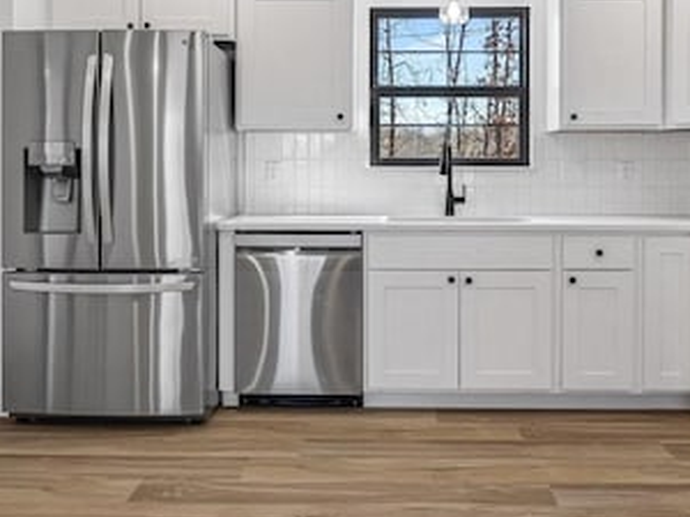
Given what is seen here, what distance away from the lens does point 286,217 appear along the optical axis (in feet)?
15.2

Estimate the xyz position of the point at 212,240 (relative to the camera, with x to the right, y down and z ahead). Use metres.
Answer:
(-0.61, -0.09, 4.04)

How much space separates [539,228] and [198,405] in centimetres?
174

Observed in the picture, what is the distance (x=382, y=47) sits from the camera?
15.6 ft

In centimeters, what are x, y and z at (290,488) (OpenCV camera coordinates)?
(-19, 82, 324)

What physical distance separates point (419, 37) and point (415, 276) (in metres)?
1.45

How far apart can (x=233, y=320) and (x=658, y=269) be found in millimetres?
2004

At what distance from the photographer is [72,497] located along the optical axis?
316 cm

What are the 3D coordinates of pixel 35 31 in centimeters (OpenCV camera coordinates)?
(-142, -105, 394)

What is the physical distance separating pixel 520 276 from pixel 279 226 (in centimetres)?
116

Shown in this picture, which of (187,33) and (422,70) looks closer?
(187,33)

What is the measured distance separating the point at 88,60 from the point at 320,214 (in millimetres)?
1533

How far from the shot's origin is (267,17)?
4292 mm

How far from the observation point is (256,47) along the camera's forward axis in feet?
14.1

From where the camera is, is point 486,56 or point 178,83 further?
point 486,56

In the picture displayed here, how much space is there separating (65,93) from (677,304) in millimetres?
2941

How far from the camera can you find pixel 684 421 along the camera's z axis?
13.3 ft

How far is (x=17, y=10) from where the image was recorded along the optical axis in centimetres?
398

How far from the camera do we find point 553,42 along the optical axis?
4.43 metres

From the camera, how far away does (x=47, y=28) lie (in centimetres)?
429

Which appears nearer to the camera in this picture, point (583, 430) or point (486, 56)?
point (583, 430)
